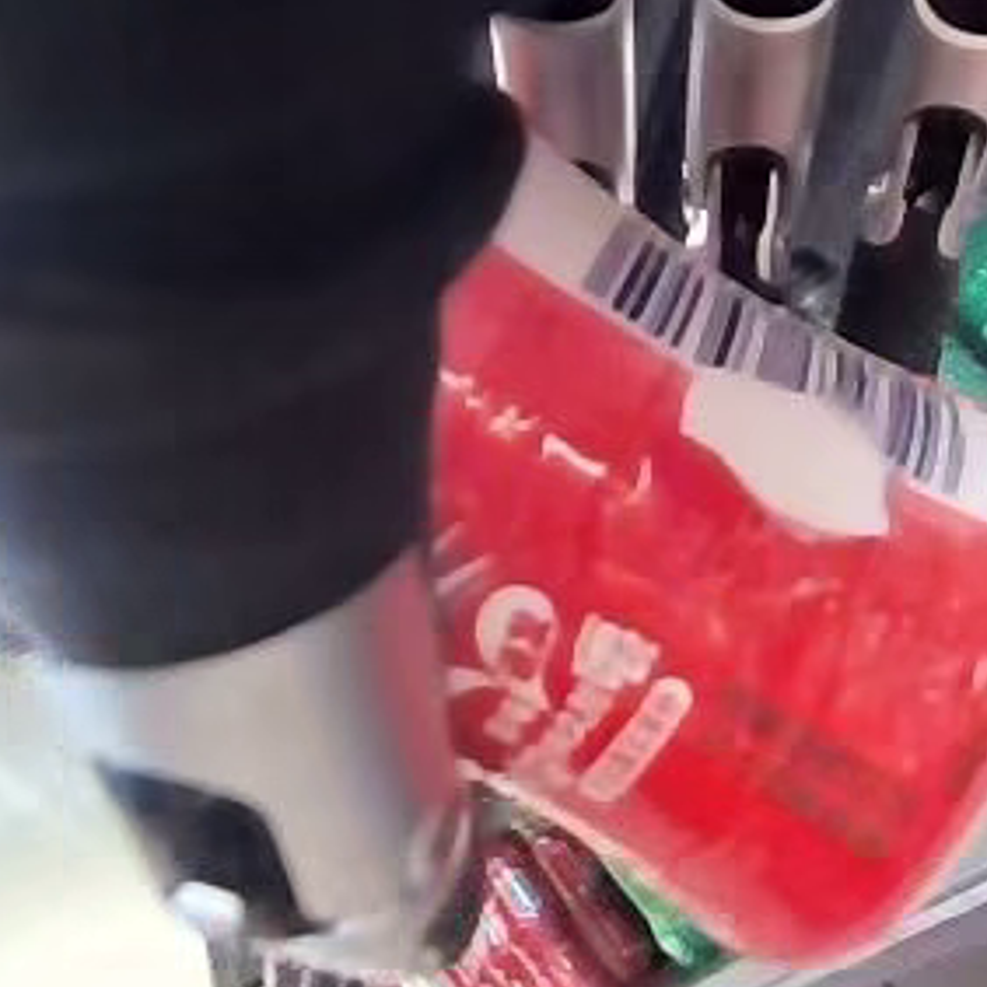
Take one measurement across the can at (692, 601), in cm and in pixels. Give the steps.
True span: about 5.0 cm
Edges: (564, 825), (843, 340)
Apparent span = sqrt((843 - 564)^2 + (825 - 340)^2) = 560 px
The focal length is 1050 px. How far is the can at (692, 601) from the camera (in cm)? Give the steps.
Distance from the camera = focal length * true span / apparent span = 1050 * 5.0 / 560 = 9.4 cm
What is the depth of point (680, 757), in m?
0.088
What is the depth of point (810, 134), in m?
0.124
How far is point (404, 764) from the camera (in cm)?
7.8
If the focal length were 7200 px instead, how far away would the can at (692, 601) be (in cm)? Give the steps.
Distance from the camera = focal length * true span / apparent span = 7200 * 5.0 / 560 = 64.3 cm
